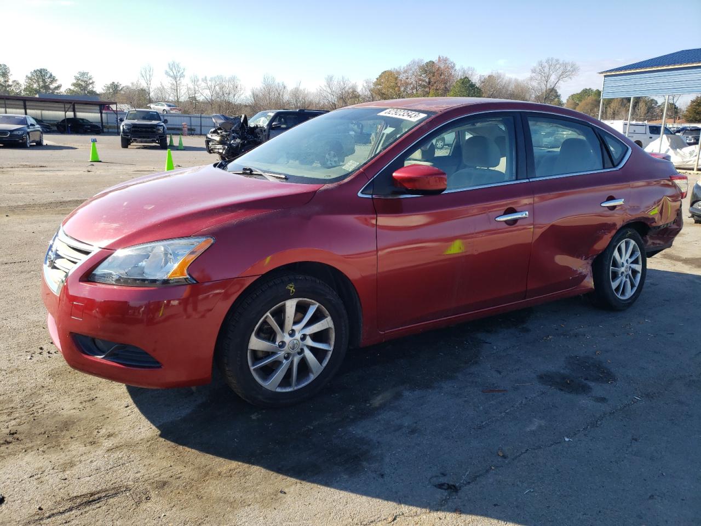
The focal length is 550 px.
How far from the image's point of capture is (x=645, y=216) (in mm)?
4953

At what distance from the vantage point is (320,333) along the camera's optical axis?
331 centimetres

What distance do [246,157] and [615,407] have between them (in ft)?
10.3

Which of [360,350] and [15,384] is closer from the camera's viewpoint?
[15,384]

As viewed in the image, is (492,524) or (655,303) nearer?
(492,524)

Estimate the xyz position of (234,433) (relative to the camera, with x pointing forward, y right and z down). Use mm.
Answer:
(2980, -628, 917)

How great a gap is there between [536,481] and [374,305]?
1.33 meters

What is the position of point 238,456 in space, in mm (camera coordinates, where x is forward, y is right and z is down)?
(2795, -566, 976)

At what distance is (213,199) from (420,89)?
62.0m

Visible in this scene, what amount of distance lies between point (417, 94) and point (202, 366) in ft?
196

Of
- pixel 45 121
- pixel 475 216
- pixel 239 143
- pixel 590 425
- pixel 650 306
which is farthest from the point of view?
pixel 45 121

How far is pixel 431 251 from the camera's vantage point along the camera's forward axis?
3576mm

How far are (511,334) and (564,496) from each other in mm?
2011

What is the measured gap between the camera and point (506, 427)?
3.14 meters

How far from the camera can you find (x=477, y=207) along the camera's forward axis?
3783mm

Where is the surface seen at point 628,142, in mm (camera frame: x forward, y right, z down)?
(5039, 2534, -1096)

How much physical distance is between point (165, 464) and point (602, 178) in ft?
13.0

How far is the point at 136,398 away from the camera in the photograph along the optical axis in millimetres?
3318

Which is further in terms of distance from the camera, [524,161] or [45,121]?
[45,121]

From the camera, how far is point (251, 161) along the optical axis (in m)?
4.15

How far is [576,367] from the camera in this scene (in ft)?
12.9

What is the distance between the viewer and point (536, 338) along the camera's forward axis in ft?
14.5

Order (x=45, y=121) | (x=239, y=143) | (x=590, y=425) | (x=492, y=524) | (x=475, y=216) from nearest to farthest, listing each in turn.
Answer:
(x=492, y=524), (x=590, y=425), (x=475, y=216), (x=239, y=143), (x=45, y=121)
